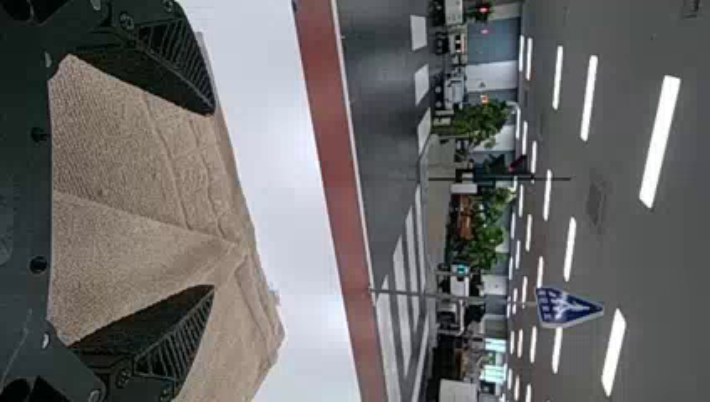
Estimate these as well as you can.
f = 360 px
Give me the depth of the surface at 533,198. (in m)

10.376 meters

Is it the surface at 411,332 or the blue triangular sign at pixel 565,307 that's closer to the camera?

the blue triangular sign at pixel 565,307

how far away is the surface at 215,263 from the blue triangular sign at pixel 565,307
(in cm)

342.1 centimeters

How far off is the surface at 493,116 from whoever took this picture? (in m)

9.100 meters

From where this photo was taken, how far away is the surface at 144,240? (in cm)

23.5 centimeters

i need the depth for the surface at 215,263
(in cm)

29.2 centimeters

